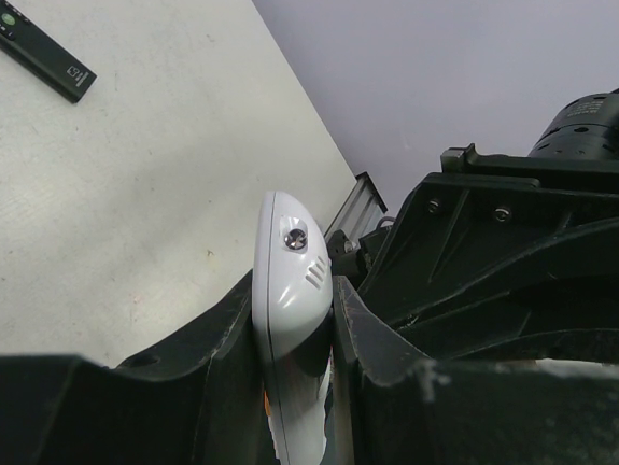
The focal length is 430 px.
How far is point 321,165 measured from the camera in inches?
28.01

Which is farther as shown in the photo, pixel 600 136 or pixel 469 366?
pixel 600 136

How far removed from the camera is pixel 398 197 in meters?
0.845

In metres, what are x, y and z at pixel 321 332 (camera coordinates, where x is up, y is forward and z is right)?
(-0.026, 0.109, 0.003)

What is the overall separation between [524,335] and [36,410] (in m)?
0.166

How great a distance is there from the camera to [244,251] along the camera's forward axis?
488 millimetres

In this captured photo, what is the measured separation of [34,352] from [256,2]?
66.9 centimetres

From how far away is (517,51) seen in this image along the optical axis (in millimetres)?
643

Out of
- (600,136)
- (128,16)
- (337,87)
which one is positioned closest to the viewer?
(600,136)

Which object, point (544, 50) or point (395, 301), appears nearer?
point (395, 301)

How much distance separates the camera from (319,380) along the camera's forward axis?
0.125 m

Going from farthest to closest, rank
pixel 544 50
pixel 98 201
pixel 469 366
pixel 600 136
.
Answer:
pixel 544 50, pixel 98 201, pixel 600 136, pixel 469 366

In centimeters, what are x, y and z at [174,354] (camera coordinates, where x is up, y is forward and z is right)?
(-2.2, 7.7, -2.5)

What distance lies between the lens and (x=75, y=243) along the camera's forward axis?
1.085ft

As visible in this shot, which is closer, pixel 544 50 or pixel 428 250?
pixel 428 250

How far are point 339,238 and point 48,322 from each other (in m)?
0.415

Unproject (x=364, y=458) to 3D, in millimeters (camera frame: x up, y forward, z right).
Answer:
(-34, 63, 8)

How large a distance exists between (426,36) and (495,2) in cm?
10.7

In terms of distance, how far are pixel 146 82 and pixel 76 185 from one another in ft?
0.525

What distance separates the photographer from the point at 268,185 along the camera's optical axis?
569mm

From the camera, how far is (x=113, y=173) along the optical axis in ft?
1.245

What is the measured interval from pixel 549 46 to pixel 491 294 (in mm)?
637

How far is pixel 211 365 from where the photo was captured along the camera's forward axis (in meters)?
0.071
